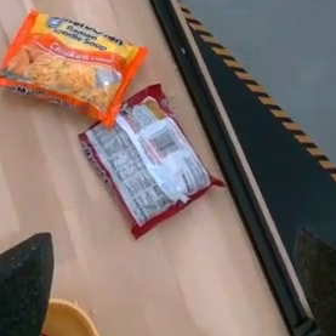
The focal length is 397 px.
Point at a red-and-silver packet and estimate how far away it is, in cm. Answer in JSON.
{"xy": [148, 164], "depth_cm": 42.5}
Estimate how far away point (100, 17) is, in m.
0.507
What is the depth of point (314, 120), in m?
1.496
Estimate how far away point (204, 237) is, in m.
0.455
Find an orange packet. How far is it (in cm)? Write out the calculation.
Location: (69, 66)
Edge pixels: (11, 43), (129, 85)
Apparent size = sqrt((129 - 11)^2 + (85 - 43)^2) = 125 px
Actual size: about 14.3 cm
Depth = focal length * actual size / apparent size = 397 * 14.3 / 125 = 45.4 cm
